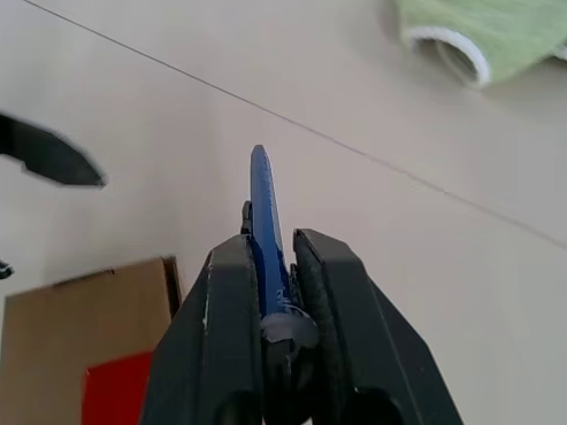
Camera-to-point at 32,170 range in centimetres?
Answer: 23.6 cm
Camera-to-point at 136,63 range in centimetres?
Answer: 43.7 cm
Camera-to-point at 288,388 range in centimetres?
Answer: 6.5 cm
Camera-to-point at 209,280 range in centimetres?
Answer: 7.1 cm
